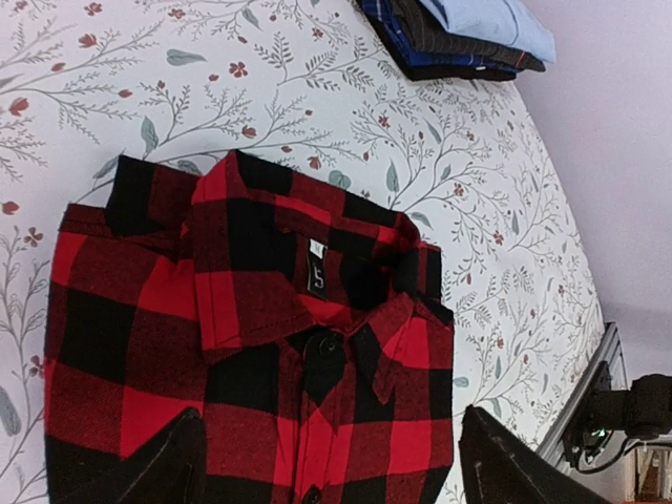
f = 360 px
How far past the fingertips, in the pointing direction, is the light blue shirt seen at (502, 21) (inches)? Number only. 12.6
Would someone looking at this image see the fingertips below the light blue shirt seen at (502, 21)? yes
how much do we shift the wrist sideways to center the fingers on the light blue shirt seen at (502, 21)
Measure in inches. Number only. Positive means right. 7.2
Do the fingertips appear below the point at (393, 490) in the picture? no
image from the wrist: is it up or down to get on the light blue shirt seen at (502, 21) up
